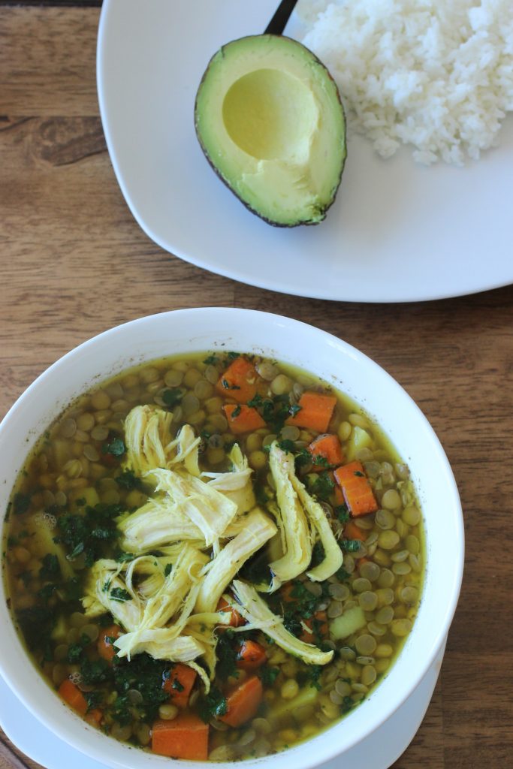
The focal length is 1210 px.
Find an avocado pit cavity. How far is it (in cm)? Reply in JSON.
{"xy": [270, 116], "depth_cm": 57.9}
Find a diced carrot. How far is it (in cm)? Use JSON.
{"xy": [181, 737], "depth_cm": 50.6}
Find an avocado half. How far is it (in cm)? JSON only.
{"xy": [273, 128], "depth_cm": 58.2}
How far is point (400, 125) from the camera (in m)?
0.60
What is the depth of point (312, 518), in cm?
52.1
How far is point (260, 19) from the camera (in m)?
0.61
